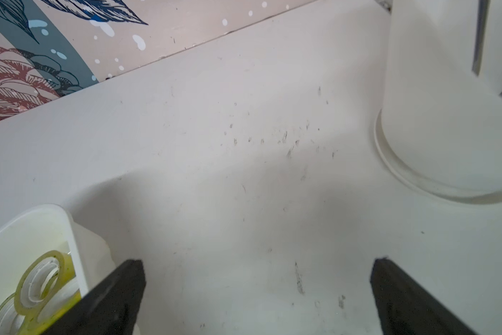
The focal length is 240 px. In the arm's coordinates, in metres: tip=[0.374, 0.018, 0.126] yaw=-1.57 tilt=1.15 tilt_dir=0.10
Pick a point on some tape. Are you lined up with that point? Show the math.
Tape: at (50, 272)
Going straight down, the gripper lands at: (290, 304)
Offset right in the picture ≈ -0.213 m
Offset up in the picture ≈ 0.023 m
Picture right, in the arm's axes = (cos(yaw), sin(yaw)) = (cos(-1.57), sin(-1.57)) = (0.001, -1.000)
Picture up, in the arm's axes = (-sin(yaw), cos(yaw)) = (1.000, 0.001)
Move = offset right × picture right + offset up × picture up = -0.213 × (0.001, -1.000) + 0.023 × (1.000, 0.001) = (0.023, 0.213) m
New position = tip + move = (0.374, 0.018) + (0.023, 0.213) = (0.397, 0.231) m
Length of the move = √(0.023² + 0.213²) = 0.214 m
Lined up (within 0.02 m)? 0.214 ≥ 0.02, so no
